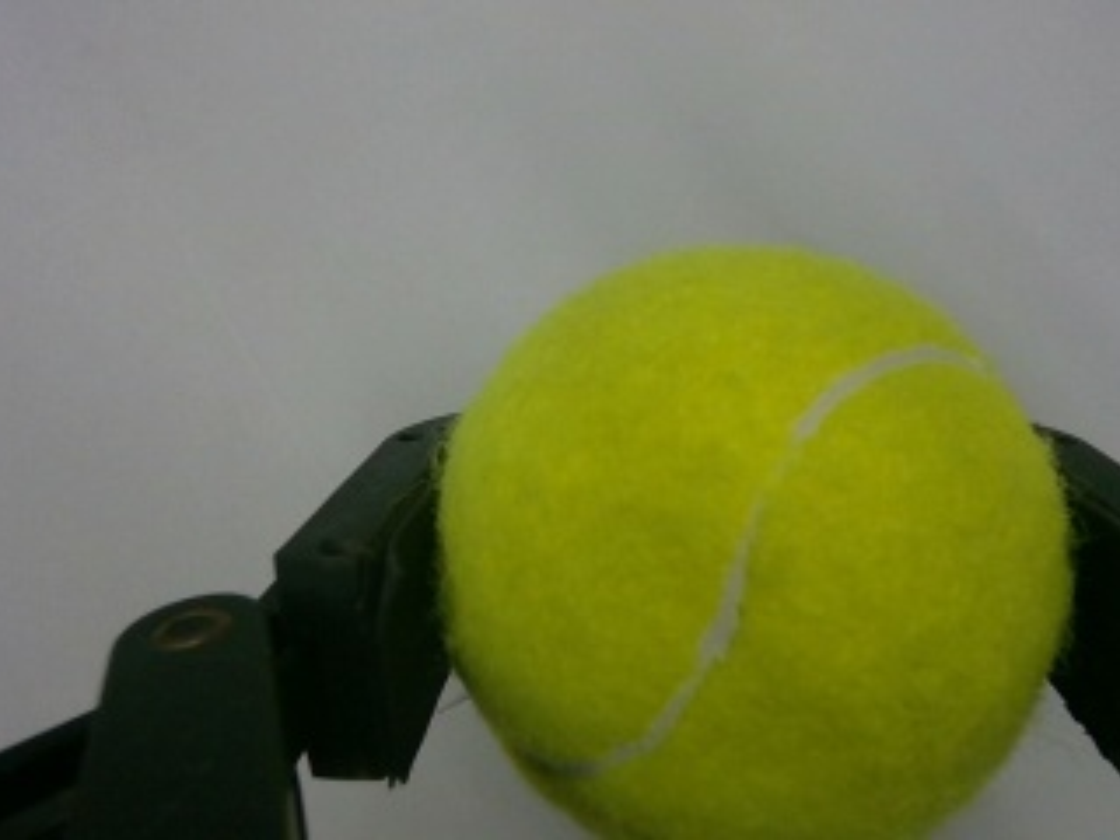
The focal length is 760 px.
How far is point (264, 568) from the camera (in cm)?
13.3
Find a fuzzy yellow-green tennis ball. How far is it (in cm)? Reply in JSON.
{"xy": [754, 519], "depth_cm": 6.2}
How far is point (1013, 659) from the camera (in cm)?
6.6
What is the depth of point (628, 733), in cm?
6.4
